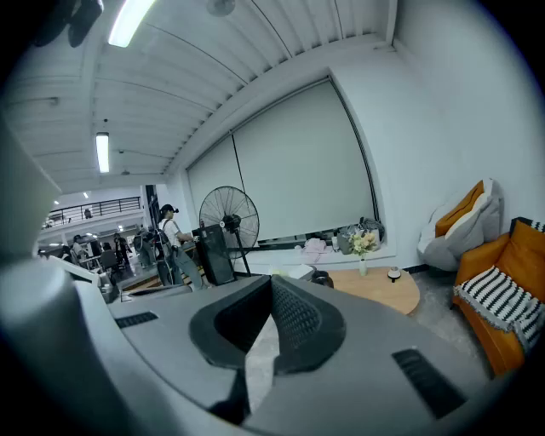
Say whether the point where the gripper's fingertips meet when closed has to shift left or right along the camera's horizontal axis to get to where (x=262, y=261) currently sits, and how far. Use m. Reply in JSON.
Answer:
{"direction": "left", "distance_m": 0.171}

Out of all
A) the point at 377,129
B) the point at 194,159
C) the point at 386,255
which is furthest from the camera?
the point at 194,159

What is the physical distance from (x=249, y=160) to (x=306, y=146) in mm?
924

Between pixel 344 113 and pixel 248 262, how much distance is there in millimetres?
2559

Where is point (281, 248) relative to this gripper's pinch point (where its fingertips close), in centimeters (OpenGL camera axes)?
(12.5, -47.0, -197.8)

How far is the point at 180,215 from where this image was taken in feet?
9.960

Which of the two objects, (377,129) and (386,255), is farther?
(386,255)

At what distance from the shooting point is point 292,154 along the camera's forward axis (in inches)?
63.34

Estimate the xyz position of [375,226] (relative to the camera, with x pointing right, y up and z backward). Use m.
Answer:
(1.072, -0.102, -1.168)

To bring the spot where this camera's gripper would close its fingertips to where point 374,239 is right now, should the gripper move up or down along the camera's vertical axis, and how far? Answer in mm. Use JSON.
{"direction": "down", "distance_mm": 101}

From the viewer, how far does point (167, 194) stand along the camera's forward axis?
333.4 centimetres

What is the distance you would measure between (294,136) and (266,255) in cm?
181.6

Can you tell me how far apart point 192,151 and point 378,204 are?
3.361 m

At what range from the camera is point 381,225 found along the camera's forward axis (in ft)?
3.835

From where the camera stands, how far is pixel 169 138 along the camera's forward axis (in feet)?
6.435

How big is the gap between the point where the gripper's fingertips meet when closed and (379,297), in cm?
85.4

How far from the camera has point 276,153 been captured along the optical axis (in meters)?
1.707

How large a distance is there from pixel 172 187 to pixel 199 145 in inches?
69.87

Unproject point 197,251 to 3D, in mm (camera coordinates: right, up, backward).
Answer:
(-1391, -643, -2115)

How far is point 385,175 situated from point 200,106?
8.895 ft

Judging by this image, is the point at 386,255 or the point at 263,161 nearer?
the point at 386,255

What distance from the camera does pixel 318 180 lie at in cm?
153.4

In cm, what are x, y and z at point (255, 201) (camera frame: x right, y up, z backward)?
(-28.8, 23.7, -200.1)

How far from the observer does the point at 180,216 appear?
9.938 ft

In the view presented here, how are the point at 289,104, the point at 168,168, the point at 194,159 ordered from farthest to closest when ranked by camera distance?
the point at 168,168 → the point at 194,159 → the point at 289,104

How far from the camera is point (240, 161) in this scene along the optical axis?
6.624 ft

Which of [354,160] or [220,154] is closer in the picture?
[354,160]
